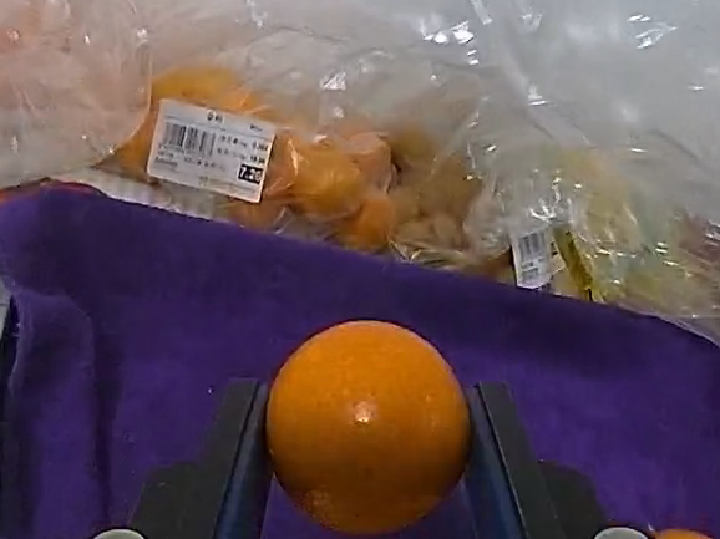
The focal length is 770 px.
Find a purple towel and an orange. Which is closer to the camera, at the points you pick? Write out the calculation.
Purple towel: at (140, 313), depth ≈ 26.8 cm
Orange: at (368, 413), depth ≈ 10.0 cm
Comparison: 10.0 < 26.8
Closer: orange
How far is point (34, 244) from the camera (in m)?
0.238
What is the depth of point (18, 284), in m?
0.213
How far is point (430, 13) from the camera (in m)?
0.192
